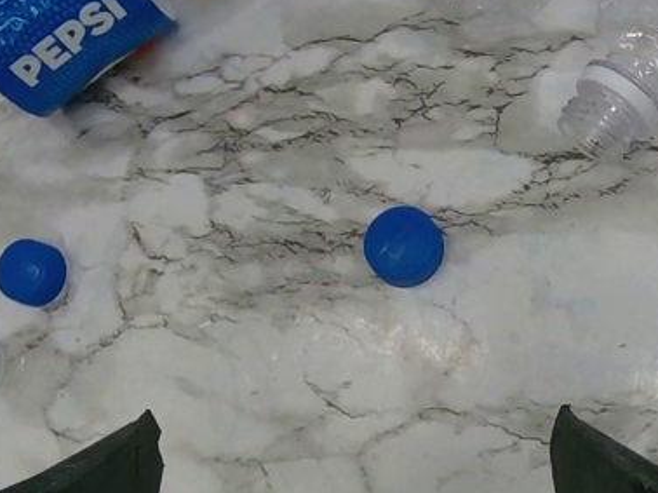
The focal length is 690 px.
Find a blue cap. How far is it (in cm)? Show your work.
Position in the image: (402, 246)
Edge pixels: (376, 219), (433, 275)
Size in the image = √((433 − 376)² + (275 − 219)²) = 80 px
True size ≈ 3.1 cm
Distance from the camera = focal length × true size ÷ size in the image = 690 × 3.1 ÷ 80 = 26.7 cm
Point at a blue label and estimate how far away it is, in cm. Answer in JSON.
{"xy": [58, 11], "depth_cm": 27.5}
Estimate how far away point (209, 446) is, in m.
0.285
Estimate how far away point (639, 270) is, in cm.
24.9
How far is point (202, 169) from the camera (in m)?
0.306
